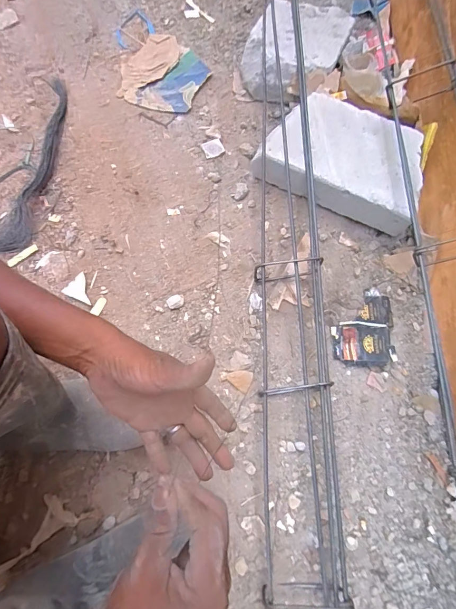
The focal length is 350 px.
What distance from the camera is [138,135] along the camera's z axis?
745mm

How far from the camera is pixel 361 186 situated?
63.9cm

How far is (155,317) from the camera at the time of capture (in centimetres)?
62.7

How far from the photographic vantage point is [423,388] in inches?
24.44

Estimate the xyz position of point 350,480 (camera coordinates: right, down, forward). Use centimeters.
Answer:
(19.9, 28.6, 56.5)

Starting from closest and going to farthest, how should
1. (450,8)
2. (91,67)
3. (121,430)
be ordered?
(121,430), (450,8), (91,67)

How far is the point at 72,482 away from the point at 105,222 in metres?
0.458

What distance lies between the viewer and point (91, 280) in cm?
64.5

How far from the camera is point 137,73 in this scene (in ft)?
2.540

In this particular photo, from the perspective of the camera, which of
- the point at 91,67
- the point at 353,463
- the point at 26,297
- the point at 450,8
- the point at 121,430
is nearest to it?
the point at 26,297

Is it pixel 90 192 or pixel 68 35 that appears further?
pixel 68 35

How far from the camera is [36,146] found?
70.9cm

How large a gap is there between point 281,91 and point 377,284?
449 mm

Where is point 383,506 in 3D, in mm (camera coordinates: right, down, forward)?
(248, 322, 555)

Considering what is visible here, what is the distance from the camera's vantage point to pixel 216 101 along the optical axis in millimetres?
773

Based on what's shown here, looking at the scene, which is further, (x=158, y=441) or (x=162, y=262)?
(x=162, y=262)

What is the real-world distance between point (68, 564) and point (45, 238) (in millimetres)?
524

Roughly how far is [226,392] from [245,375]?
44 millimetres

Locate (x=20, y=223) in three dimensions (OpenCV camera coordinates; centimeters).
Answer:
(-39.1, -15.2, 65.3)

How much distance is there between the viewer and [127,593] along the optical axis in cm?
22.2

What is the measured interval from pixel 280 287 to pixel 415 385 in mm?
296

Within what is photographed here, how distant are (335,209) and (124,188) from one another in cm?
42.5
